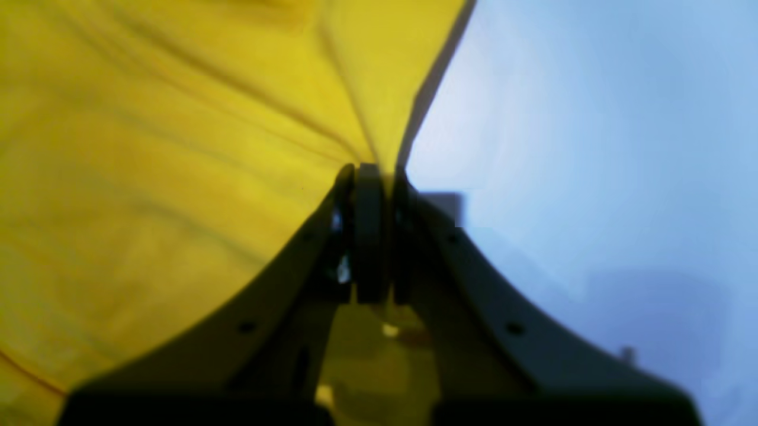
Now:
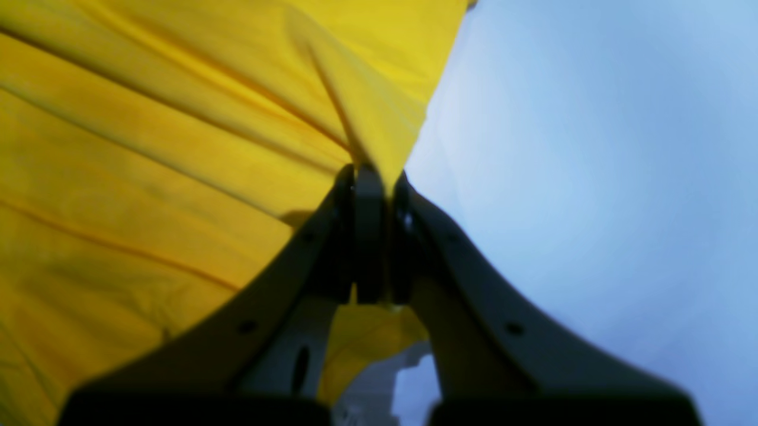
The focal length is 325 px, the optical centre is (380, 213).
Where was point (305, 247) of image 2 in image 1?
on the gripper
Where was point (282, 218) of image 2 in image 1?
hidden
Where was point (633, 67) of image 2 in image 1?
[707, 77]
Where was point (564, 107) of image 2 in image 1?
[600, 150]
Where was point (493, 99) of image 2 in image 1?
[493, 154]
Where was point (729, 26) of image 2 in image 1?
out of view
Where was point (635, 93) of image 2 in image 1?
[715, 114]
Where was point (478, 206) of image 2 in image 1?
hidden
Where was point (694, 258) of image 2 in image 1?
out of view
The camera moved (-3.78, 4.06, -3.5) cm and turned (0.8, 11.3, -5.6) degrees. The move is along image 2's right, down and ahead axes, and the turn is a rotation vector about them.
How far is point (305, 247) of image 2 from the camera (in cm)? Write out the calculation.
Match in image 1: it moves with the camera, so can't triangulate
Estimated depth ≈ 8.0 cm
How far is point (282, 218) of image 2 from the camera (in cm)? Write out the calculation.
Match in image 1: hidden, so can't triangulate
Estimated depth ≈ 14.3 cm
